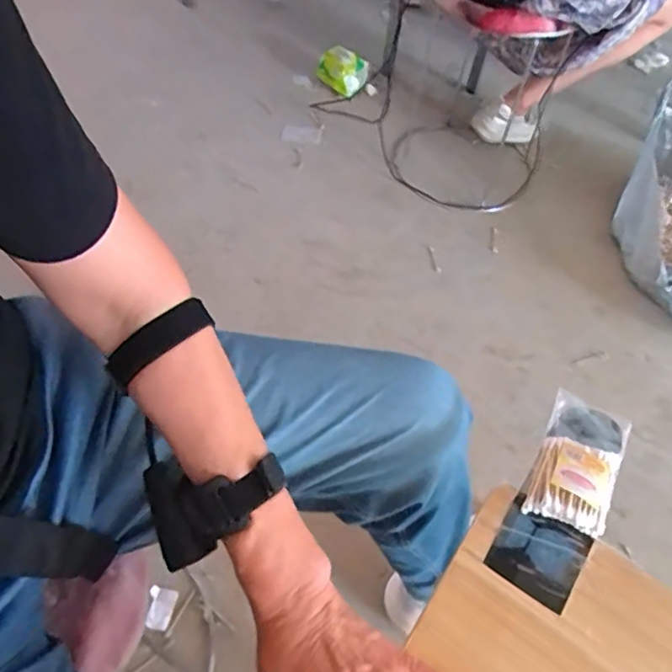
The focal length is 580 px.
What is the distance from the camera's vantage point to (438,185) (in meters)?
1.44

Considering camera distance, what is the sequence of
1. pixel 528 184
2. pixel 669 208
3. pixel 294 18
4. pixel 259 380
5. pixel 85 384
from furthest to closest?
pixel 294 18
pixel 528 184
pixel 669 208
pixel 259 380
pixel 85 384

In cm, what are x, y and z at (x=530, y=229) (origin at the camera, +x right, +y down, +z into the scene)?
(46.1, -25.2, 136.7)

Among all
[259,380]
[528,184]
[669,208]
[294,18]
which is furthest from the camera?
[294,18]

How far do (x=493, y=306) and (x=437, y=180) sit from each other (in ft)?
1.39

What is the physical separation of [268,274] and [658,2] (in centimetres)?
94.1

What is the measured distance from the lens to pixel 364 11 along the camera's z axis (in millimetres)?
1729

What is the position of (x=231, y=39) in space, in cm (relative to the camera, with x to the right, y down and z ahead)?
(-31.7, -89.8, 174.8)

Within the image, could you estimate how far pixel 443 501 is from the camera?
0.55 metres

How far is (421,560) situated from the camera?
0.66 metres

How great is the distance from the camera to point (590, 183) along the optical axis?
1.48 metres

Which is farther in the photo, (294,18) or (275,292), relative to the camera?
(294,18)

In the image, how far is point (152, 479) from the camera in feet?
1.27

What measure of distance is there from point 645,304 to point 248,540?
114.3 cm

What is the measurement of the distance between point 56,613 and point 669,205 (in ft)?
4.57

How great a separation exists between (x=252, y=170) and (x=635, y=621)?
1262 millimetres

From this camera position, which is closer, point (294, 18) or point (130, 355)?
point (130, 355)

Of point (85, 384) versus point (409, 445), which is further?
point (409, 445)

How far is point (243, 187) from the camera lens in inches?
55.09

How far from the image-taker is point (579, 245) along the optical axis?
4.348 ft

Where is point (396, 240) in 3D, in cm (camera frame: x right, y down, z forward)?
(13.7, -21.7, 131.4)

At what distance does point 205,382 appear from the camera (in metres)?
0.35

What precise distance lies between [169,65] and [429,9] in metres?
0.79
